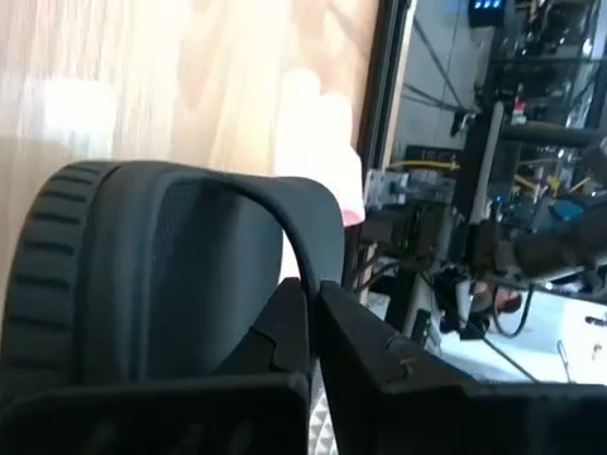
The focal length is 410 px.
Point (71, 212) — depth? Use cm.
9
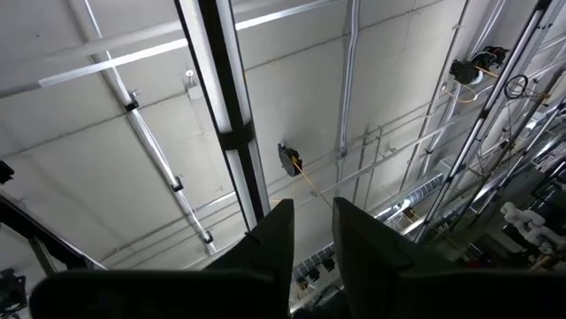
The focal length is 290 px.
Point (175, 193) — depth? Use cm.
255
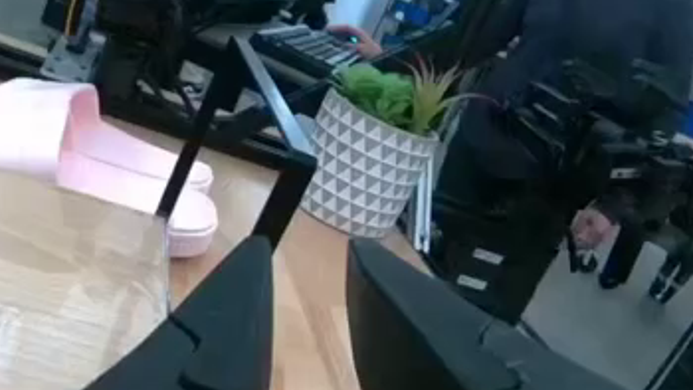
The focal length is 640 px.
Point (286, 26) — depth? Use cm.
120
